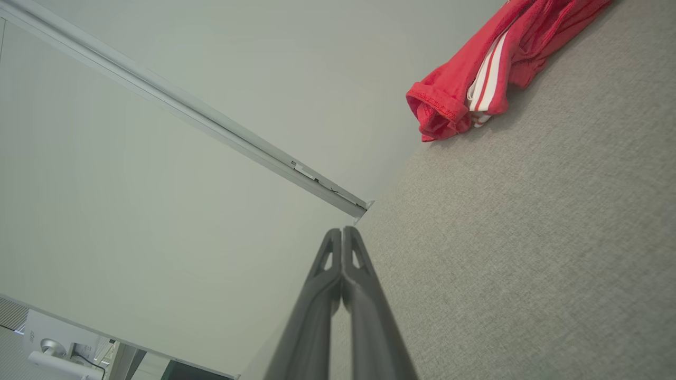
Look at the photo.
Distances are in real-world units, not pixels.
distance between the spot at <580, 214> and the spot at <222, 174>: 78.8 cm
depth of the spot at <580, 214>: 15.5 cm
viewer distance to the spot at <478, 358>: 16.5 cm
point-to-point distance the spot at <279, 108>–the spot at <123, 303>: 94.6 cm
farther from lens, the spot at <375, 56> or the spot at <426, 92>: the spot at <375, 56>
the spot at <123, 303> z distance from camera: 96.7 cm
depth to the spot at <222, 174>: 76.5 cm
